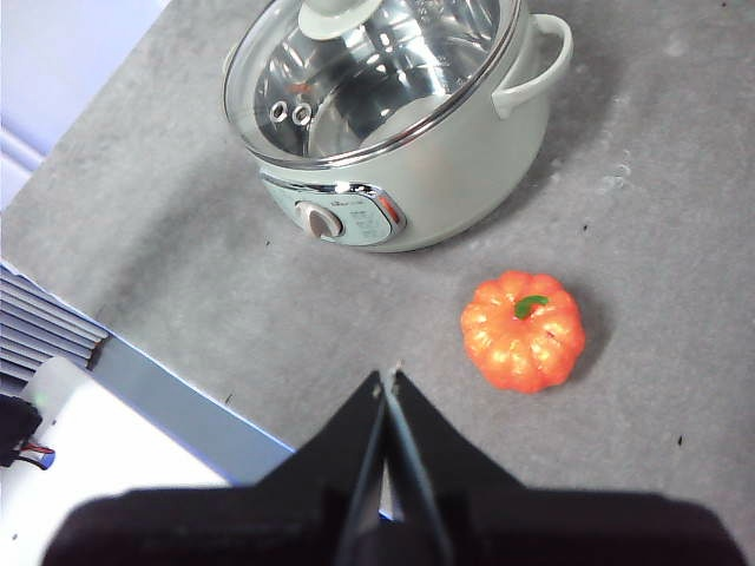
Which of the image's two halves, right or left, should you print if you want the pumpkin at (523, 331) in the print?
Answer:
right
Which direction in the camera image, left or right, would you advise sending the gripper so it ends up farther from the pumpkin at (523, 331)?
Answer:
left
